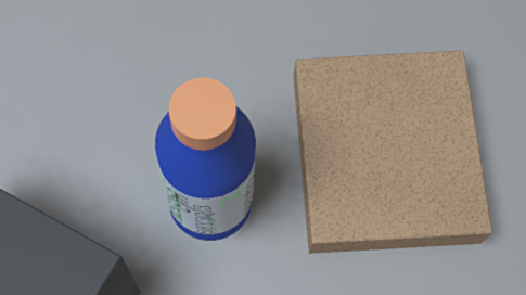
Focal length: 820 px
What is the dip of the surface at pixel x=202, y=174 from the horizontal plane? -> Approximately 65 degrees
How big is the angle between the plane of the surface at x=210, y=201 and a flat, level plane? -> Approximately 90 degrees
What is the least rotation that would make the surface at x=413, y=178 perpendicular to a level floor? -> Approximately 90 degrees
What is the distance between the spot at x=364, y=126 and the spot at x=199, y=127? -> Approximately 15.0 cm
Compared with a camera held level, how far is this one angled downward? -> Approximately 68 degrees
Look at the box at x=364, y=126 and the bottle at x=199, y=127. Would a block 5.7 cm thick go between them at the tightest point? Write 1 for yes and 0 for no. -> 0
